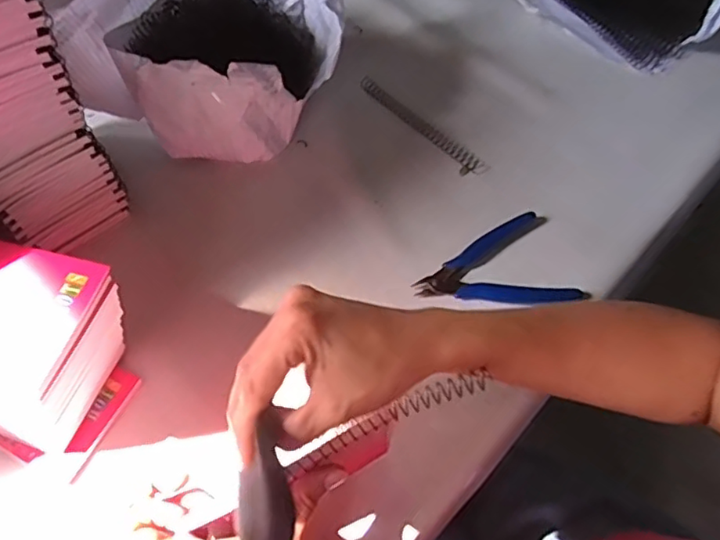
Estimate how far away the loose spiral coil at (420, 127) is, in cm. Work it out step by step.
Opposite edges: (363, 78), (477, 173)
Actual span parallel to the image plane: about 14.5 cm
Span in the image = sqrt((477 - 363)^2 + (173 - 78)^2) = 148 px
Focal length: about 590 px
Depth = focal length * actual span / span in the image = 590 * 14.5 / 148 = 57.8 cm
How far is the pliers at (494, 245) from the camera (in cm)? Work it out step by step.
Opposite edges: (416, 295), (590, 295)
Actual span parallel to the image plane: about 13.9 cm
Span in the image = 590 - 416 = 174 px
Depth = focal length * actual span / span in the image = 590 * 13.9 / 174 = 47.1 cm
